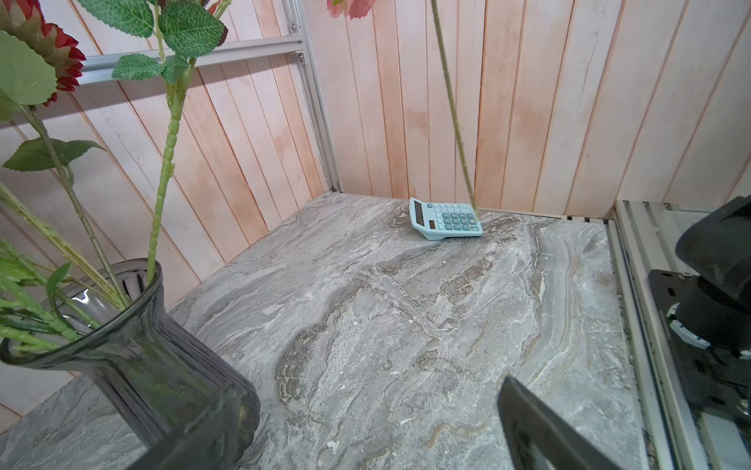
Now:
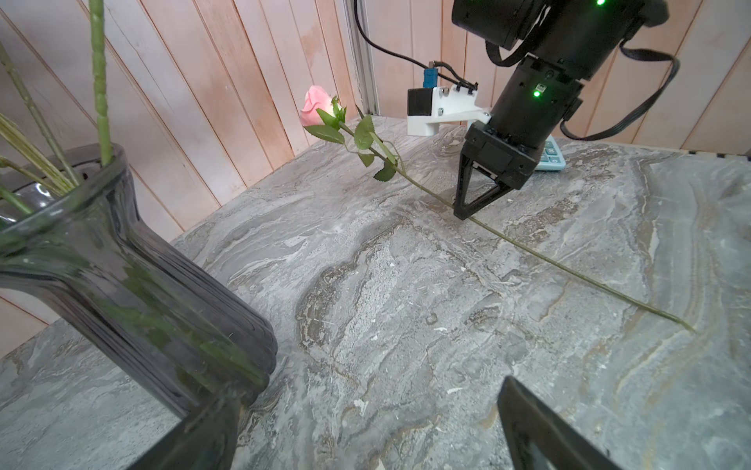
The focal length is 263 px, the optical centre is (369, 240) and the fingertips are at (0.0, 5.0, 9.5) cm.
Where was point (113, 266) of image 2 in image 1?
[150, 347]
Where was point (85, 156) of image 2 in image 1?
[125, 268]
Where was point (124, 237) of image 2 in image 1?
[157, 326]
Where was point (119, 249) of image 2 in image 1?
[155, 333]
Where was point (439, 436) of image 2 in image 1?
[395, 460]
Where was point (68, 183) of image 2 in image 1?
[112, 288]
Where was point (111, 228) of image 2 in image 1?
[152, 320]
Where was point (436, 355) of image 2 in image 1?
[391, 395]
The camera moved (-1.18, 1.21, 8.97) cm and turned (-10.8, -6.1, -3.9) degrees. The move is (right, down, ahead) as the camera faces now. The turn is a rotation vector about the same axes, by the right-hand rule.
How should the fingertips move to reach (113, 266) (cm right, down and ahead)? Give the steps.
Same point in image 1: (150, 347)
Lens distortion: small
With the camera's turn undone = (150, 347) rotated by (10.8, 6.1, 3.9) degrees = (198, 275)
Disparity in x = 198 - 113 = 85 px
Pixels from centre = 198 - 369 = -171 px
Depth = (focal length · move right - pixels from centre · move ahead) / disparity = (263 · (-1.18) - (-171) · 8.97) / 85 = (-310.34 - (-1533.87)) / 85 = 1223.53 / 85 = 14.4 cm
Right of the camera = (x - centre x) · depth / focal length = (113 - 369) · 14.4 / 263 = -14.0 cm
Down from the camera = (y - centre y) · depth / focal length = (266 - 240) · 14.4 / 263 = 1.4 cm
From the fingertips = (right, down, depth) - fingertips = (-14.0, 1.4, 14.4) - (0.0, 5.0, 9.5) = (-14.0, -3.6, 4.9) cm
Between the fingers? no
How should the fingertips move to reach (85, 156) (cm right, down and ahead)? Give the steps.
Same point in image 1: (125, 268)
Lens distortion: small
With the camera's turn undone = (125, 268) rotated by (10.8, 6.1, 3.9) degrees = (172, 204)
Disparity in x = 172 - 85 = 87 px
Pixels from centre = 172 - 369 = -197 px
Depth = (focal length · move right - pixels from centre · move ahead) / disparity = (263 · (-1.18) - (-197) · 8.97) / 87 = (-310.34 - (-1767.09)) / 87 = 1456.75 / 87 = 16.7 cm
Right of the camera ≈ -18.1 cm
Down from the camera ≈ -5.0 cm
From the fingertips = (right, down, depth) - fingertips = (-18.1, -5.0, 16.7) - (0.0, 5.0, 9.5) = (-18.1, -10.0, 7.2) cm
Between the fingers? no
